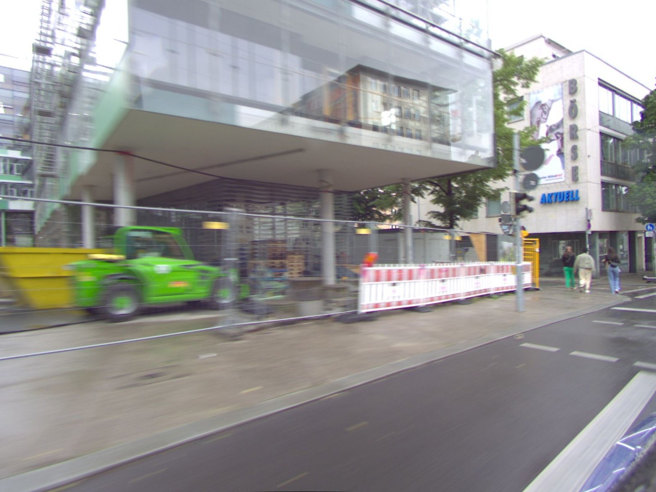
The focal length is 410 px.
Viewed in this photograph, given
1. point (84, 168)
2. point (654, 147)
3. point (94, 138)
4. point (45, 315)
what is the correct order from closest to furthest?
point (45, 315) → point (94, 138) → point (84, 168) → point (654, 147)

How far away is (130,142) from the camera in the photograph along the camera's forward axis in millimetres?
10747

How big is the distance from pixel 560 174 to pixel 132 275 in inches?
1052

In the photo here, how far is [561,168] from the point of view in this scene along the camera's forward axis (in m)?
26.6

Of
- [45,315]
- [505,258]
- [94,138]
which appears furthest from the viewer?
[505,258]

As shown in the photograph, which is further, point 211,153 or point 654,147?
point 654,147

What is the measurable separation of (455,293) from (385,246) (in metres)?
12.6

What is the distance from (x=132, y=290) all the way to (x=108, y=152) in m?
5.67

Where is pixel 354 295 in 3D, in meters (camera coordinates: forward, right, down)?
(8.96, 0.58, 1.04)

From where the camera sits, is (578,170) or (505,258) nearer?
(505,258)

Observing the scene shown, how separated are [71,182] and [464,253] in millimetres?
22162

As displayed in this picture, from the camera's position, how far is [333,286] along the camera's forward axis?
29.9 feet

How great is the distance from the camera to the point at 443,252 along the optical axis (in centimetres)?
2543

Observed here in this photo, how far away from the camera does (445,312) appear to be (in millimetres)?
9963

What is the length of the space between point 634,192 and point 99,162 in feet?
96.2

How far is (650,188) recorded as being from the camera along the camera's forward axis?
25352 mm

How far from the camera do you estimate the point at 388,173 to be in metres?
17.3

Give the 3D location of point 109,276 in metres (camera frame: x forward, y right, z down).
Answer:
(7.76, -4.30, 0.58)

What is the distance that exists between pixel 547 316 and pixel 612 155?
24635 mm

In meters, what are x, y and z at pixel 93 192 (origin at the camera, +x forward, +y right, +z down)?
(19.55, -11.67, -2.57)

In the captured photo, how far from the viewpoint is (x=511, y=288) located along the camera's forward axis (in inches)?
563

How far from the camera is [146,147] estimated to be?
37.0 feet
